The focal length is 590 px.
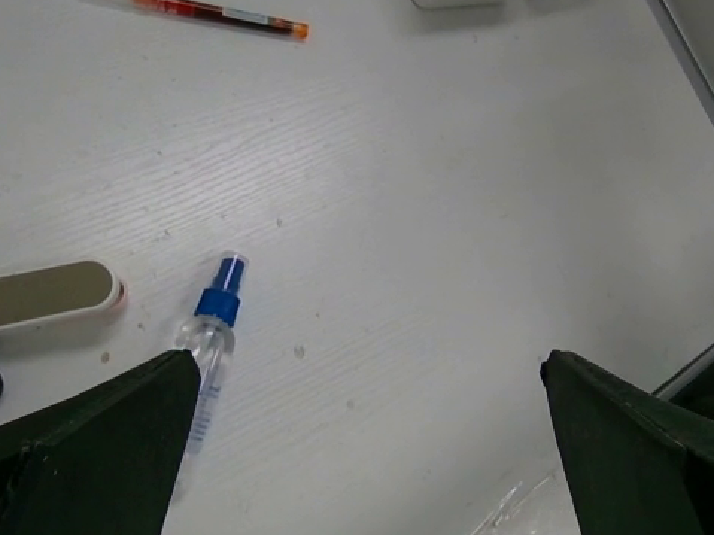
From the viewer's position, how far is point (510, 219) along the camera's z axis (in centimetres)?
44.0

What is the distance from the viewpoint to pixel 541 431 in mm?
402

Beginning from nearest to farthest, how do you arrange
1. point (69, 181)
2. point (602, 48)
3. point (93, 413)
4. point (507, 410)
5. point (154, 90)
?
point (93, 413)
point (69, 181)
point (154, 90)
point (507, 410)
point (602, 48)

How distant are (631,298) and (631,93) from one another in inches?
7.72

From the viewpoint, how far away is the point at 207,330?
0.322 meters

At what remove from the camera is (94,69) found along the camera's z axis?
36.4 centimetres

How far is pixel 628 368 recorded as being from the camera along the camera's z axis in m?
0.442

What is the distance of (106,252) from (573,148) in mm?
363

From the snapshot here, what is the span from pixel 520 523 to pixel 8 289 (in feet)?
1.097

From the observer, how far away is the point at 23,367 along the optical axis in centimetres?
31.0

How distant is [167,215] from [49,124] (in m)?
0.081

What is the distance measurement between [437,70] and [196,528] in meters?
0.356

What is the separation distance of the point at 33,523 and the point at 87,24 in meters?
0.359

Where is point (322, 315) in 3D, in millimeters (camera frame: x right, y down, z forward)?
(-21, 30, 371)

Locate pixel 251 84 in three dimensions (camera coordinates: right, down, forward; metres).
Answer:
(-0.069, -0.121, 0.396)

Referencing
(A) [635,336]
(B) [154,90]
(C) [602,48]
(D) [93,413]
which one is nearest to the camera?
(D) [93,413]

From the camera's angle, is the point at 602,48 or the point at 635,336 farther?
the point at 602,48

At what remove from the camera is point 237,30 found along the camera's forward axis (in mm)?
403

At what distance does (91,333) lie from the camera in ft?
1.068

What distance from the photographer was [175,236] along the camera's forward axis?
354 millimetres

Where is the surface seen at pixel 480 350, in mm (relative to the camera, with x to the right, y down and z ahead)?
(87, 59, 403)

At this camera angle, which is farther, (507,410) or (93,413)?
(507,410)
